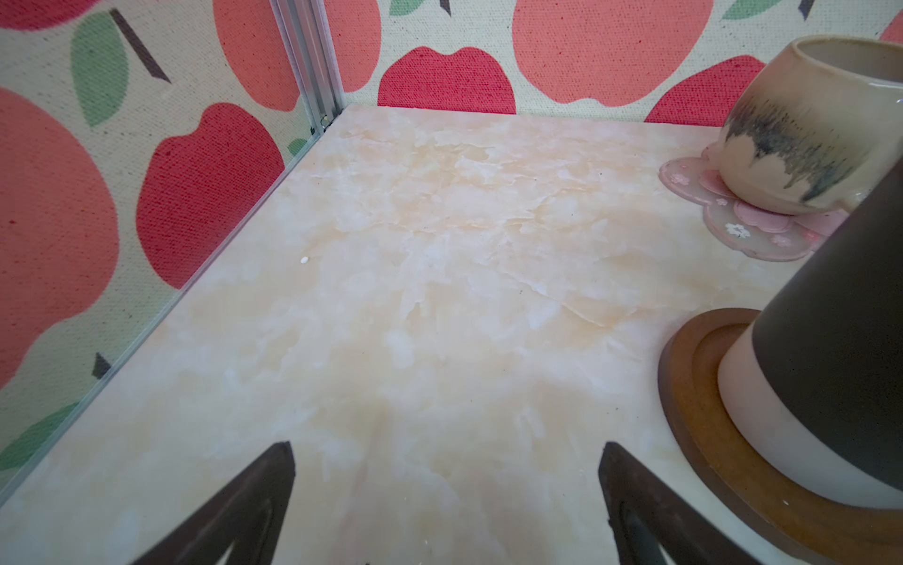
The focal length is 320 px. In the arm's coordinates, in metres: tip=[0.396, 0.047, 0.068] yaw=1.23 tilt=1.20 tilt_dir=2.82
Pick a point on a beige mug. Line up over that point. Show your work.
Beige mug: pixel (810, 140)
Spot straight below the gripper: (449, 498)
Offset right in the image ≈ 0.224 m
Offset up in the image ≈ 0.158 m
Image right, in the arm's axes = (cos(yaw), sin(yaw)) = (cos(1.23), sin(1.23)) = (0.334, 0.942)
Image up, in the arm's axes = (-sin(yaw), cos(yaw)) = (-0.942, 0.334)
Move = offset right * image right + offset up * image up = 0.224 * (0.334, 0.942) + 0.158 * (-0.942, 0.334) = (-0.074, 0.264) m
Target = tip + move = (0.396, 0.047) + (-0.074, 0.264) = (0.322, 0.311) m
Length of the move = sqrt((-0.074)^2 + 0.264^2) = 0.274 m
Lined up before moving (within 0.02 m)? 0.274 >= 0.02, so no
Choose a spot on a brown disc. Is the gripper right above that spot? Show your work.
Brown disc: pixel (819, 524)
Spot straight below the gripper: (449, 498)
Offset right in the image ≈ 0.143 m
Offset up in the image ≈ -0.011 m
Image right, in the arm's axes = (cos(yaw), sin(yaw)) = (cos(1.23), sin(1.23)) = (0.334, 0.942)
Image up, in the arm's axes = (-sin(yaw), cos(yaw)) = (-0.942, 0.334)
Move = offset right * image right + offset up * image up = 0.143 * (0.334, 0.942) + (-0.011) * (-0.942, 0.334) = (0.058, 0.131) m
Target = tip + move = (0.396, 0.047) + (0.058, 0.131) = (0.454, 0.178) m
Length of the move = sqrt(0.058^2 + 0.131^2) = 0.143 m
Lined up (within 0.02 m)? 0.143 >= 0.02, so no
